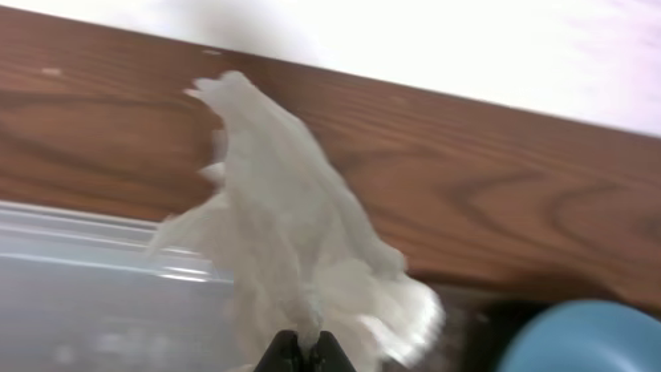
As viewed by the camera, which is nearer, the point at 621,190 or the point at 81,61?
the point at 81,61

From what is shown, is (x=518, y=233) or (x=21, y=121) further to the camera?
(x=518, y=233)

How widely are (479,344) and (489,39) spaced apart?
0.24 m

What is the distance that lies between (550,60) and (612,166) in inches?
5.68

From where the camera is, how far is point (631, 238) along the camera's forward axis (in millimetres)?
413

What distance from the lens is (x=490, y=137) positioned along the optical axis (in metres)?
0.41

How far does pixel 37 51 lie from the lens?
332mm

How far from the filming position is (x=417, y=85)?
409mm

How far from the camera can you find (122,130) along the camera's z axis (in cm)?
32.4

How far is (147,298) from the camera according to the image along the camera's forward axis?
0.28m

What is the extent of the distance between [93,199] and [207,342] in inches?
5.16

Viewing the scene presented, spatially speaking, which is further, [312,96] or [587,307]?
[312,96]

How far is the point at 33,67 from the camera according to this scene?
0.33 m

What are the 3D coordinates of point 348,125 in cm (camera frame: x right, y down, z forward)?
(1.5, -5.2, 37.8)

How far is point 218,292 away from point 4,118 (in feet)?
0.68

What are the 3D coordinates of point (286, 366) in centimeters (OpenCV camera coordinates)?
(-0.8, 3.2, 7.5)

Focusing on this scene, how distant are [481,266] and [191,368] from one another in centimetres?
23.9

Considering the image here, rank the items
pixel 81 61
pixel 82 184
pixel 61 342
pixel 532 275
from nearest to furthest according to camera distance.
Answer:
pixel 61 342 < pixel 82 184 < pixel 81 61 < pixel 532 275

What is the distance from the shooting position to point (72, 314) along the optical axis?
269 mm

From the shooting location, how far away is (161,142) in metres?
0.33

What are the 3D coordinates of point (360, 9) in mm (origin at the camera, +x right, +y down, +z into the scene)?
(22, -134, 334)

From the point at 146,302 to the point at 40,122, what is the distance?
0.16 m

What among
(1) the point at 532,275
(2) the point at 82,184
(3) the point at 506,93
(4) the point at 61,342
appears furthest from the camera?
(3) the point at 506,93
